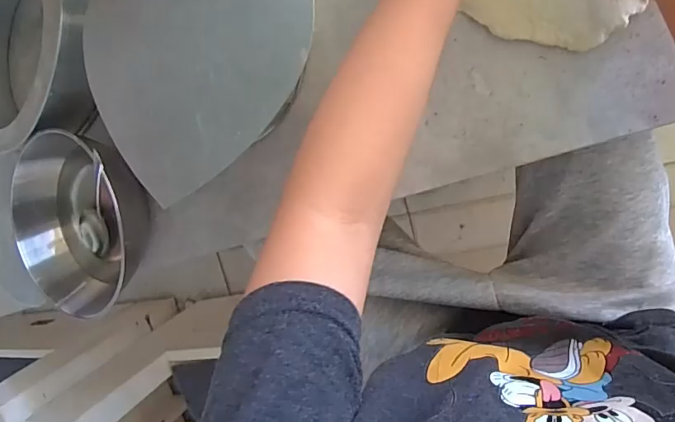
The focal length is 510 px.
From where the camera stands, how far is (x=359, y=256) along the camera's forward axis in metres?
0.259

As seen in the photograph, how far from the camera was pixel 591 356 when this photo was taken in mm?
287

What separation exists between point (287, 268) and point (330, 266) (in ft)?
0.069

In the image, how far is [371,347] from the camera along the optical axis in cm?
47.8

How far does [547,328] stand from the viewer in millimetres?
349

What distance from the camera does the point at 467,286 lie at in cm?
43.3

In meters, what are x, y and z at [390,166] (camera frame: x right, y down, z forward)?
(0.030, -0.025, 0.280)

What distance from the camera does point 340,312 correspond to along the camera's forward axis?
0.776ft

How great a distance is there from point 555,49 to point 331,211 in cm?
19.6

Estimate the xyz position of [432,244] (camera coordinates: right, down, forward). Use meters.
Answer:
(0.160, 0.056, 0.853)

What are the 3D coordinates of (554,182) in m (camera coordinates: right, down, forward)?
(0.175, -0.023, 0.383)

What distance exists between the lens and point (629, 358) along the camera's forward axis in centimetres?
26.3

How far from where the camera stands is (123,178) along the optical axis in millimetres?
370

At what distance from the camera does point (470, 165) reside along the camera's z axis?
35.4cm
